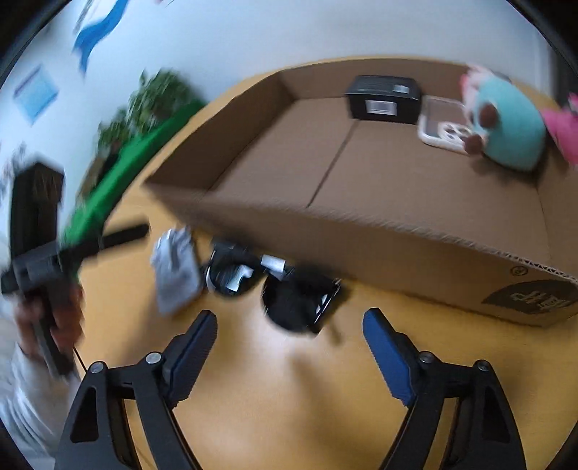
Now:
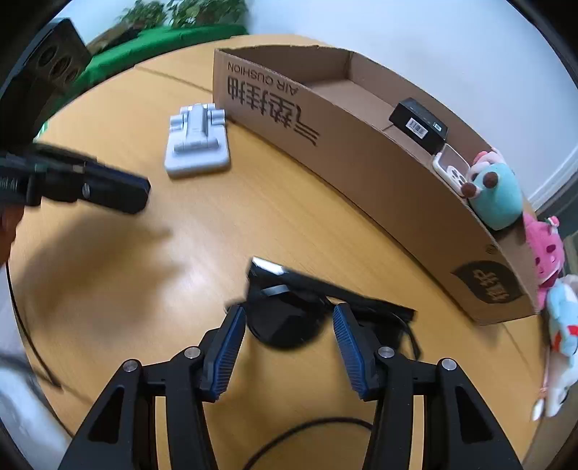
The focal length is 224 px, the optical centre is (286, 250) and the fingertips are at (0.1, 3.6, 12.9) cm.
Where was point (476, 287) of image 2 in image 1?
[523, 306]
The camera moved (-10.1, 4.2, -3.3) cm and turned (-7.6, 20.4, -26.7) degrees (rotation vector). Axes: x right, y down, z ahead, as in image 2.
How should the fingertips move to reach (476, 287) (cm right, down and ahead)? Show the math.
Same point in image 1: (523, 306)
Lens distortion: too large to triangulate
Depth by eye ≈ 15.9 cm
Right of the camera ≈ 18.7 cm
Down from the camera ≈ 3.6 cm
From the fingertips = (right, down, depth) - fingertips = (18.7, 3.6, 15.9) - (0.1, 3.6, 12.9) = (18.6, 0.0, 3.0) cm
Would closing now pinch that exact spot? no
